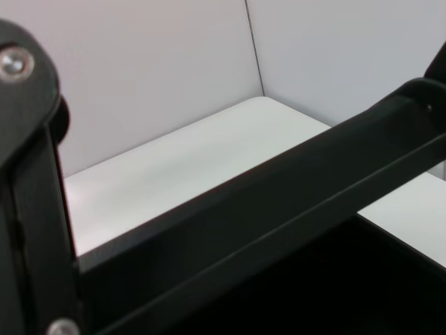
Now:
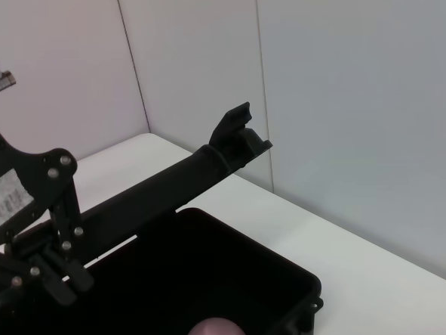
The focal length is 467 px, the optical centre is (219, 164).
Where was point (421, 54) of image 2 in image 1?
out of view
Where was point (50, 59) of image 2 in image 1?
[147, 2]
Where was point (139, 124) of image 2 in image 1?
[251, 85]
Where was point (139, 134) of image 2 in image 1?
[250, 99]
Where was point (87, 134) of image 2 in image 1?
[191, 96]
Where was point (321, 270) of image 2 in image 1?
out of view
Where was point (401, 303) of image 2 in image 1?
out of view
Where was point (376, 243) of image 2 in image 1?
out of view
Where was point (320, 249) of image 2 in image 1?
out of view
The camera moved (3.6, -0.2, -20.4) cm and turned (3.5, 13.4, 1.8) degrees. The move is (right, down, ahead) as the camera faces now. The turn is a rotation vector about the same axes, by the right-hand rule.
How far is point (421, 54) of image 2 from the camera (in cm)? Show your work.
In image 1: out of view, so can't triangulate
Depth ≈ 47.0 cm
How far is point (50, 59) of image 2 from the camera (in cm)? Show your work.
In image 1: (147, 2)
Lens distortion: small
Corrected for the turn = (147, 2) rotated by (-3.5, -13.4, -1.8) degrees = (26, 28)
Parallax in y = 28 − 59 = -31 px
Pixels from centre = 28 − 164 = -136 px
Depth = (focal length × move down − pixels from centre × move ahead) / parallax = (467 × (-0.2) − (-136) × (-20.4)) / (-31) = (-93.4 − 2774.4) / (-31) = -2867.8 / (-31) = 92.5 cm
